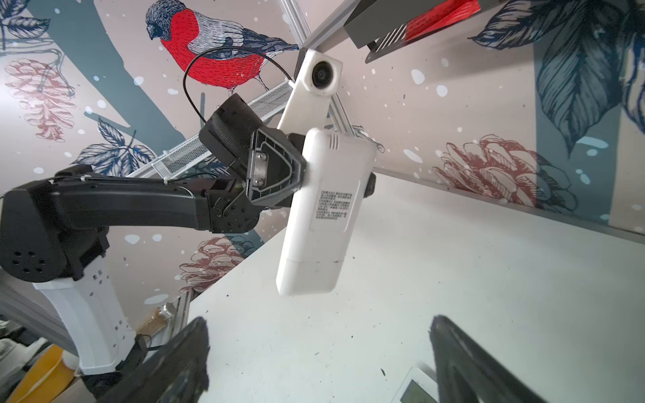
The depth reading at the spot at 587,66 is 277 millimeters.
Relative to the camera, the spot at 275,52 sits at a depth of 701 millimeters.
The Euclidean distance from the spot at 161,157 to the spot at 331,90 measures 590 millimeters.
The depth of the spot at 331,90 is 218 millimeters.
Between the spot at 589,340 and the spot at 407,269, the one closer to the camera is the spot at 589,340.
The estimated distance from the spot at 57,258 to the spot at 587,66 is 689 millimeters.
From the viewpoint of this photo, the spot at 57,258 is 281 millimeters away.
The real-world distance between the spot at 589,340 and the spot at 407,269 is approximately 220 millimeters.
